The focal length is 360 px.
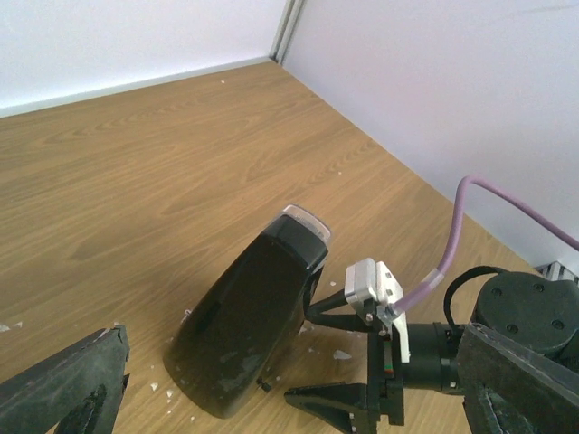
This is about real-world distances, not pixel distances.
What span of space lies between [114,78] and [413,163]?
0.571m

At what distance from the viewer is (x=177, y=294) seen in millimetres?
375

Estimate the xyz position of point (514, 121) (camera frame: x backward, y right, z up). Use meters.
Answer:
(-0.591, 0.380, 0.167)

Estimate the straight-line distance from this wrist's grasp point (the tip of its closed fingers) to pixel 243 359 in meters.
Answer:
0.177

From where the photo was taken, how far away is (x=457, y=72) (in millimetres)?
614

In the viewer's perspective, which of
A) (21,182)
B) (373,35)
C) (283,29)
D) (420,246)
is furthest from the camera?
(283,29)

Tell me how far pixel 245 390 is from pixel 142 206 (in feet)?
0.828

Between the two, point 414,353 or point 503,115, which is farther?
point 503,115

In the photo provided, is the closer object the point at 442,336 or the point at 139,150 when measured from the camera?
the point at 442,336

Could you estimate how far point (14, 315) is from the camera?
0.311 metres

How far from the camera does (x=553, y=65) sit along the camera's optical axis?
1.740 feet

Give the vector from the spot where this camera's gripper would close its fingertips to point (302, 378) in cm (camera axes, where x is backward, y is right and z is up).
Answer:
(-27.0, 1.4, -12.9)

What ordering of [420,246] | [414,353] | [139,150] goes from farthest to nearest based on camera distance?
[420,246]
[139,150]
[414,353]

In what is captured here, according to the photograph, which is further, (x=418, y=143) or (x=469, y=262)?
(x=418, y=143)

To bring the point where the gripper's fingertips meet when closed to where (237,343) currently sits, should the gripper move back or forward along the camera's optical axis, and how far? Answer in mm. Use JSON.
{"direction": "forward", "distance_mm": 154}

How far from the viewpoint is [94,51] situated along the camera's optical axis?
0.502 metres

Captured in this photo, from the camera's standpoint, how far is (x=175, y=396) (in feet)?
1.035

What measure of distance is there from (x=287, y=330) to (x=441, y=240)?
425 millimetres

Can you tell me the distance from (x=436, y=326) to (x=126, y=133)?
455 millimetres

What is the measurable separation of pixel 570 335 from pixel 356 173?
17.07 inches

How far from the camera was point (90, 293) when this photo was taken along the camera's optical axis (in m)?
0.345

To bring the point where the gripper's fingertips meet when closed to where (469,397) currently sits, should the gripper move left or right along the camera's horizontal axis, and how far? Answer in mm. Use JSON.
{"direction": "right", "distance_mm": 45}

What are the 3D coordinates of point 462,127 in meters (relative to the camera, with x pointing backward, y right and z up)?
(-0.645, 0.319, 0.170)

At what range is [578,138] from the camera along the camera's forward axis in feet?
1.799

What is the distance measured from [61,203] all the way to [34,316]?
0.132 m

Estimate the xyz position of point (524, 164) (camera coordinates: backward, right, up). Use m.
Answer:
(-0.608, 0.408, 0.098)

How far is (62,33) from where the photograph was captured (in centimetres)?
45.4
